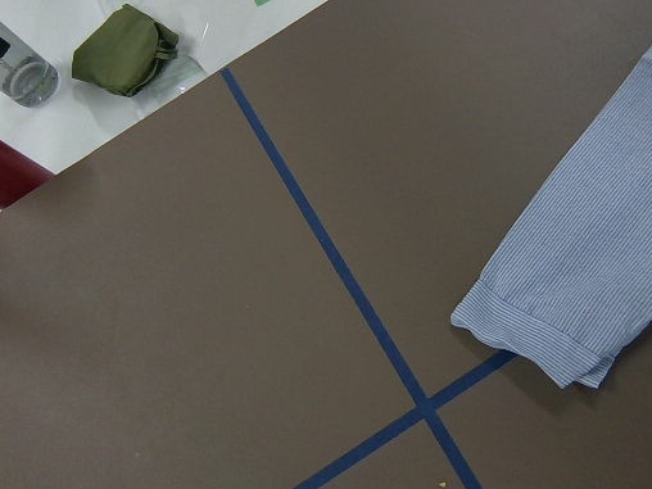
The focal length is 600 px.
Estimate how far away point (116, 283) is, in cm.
54.3
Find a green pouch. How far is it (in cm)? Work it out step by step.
Pixel: (121, 57)
Endpoints: (94, 84), (156, 22)
Size in pixels = sqrt((156 - 94)**2 + (84 - 22)**2) = 88 px
True size ~ 10.9 cm
Distance = focal length * true size / size in pixels = 600 * 10.9 / 88 = 74.3 cm
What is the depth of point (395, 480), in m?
0.42
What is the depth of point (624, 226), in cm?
45.8
